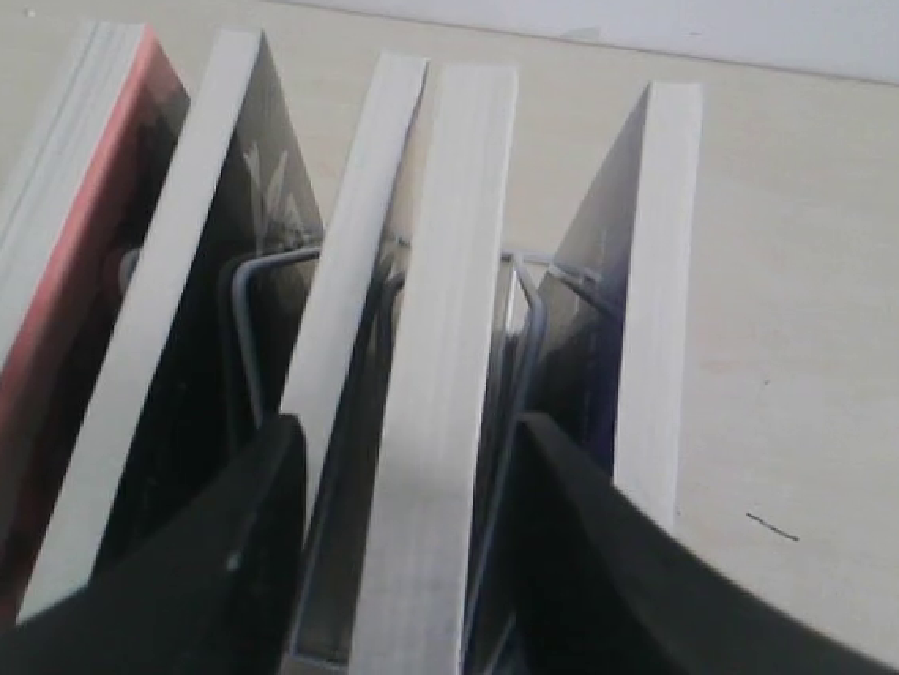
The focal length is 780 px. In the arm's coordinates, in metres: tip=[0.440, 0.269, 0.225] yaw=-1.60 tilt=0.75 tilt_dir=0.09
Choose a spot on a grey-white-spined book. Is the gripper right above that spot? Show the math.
Grey-white-spined book: pixel (443, 234)
Where the gripper would land: (419, 481)
Error right in the image ≈ 0.004 m
Error up in the image ≈ 0.048 m
Image right, in the arm's axes = (cos(yaw), sin(yaw)) = (cos(-1.60), sin(-1.60)) = (-0.029, -1.000)
Image up, in the arm's axes = (-sin(yaw), cos(yaw)) = (1.000, -0.029)
Move = error right * image right + error up * image up = 0.004 * (-0.029, -1.000) + 0.048 * (1.000, -0.029) = (0.048, -0.005) m
New position = tip + move = (0.440, 0.269) + (0.048, -0.005) = (0.488, 0.264) m
Length of the move = sqrt(0.048^2 + (-0.005)^2) = 0.048 m
Lined up (within 0.02 m)? 0.048 >= 0.02, so no
